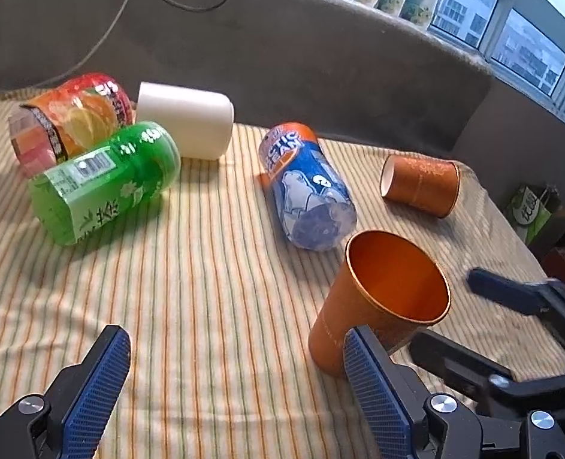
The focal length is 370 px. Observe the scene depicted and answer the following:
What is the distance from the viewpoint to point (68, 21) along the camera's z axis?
361 millimetres

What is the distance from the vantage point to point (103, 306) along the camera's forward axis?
0.218 meters

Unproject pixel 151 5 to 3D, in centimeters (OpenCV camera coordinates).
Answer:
(-15.5, -28.3, 38.0)

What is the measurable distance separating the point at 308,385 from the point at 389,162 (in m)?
0.291

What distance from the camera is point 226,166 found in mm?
383

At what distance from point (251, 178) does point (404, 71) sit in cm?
33.2

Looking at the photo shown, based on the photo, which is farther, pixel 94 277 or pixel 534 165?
pixel 534 165

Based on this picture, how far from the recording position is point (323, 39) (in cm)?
46.7

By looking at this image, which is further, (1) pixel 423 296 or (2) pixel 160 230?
(2) pixel 160 230

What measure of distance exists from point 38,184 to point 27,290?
0.075 metres

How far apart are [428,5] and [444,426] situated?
0.777 m

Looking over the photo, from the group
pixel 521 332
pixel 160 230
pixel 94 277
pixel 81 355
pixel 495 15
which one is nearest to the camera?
pixel 81 355

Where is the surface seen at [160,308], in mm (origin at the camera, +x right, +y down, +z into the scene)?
(-81, 53, 232)

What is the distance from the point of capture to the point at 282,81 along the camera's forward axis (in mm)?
494

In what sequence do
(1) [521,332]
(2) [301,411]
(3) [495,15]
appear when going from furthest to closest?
(3) [495,15] > (1) [521,332] > (2) [301,411]

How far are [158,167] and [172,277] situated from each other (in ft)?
0.288

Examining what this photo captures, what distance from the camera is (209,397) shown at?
0.198m

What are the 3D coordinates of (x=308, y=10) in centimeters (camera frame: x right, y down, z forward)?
(4.3, -29.4, 43.5)

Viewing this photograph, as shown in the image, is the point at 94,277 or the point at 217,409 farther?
the point at 94,277

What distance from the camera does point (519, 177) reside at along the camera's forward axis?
0.751 m

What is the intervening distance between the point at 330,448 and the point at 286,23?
1.564 ft

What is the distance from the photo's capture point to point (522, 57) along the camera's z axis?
136.3cm

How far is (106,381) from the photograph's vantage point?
0.087 meters
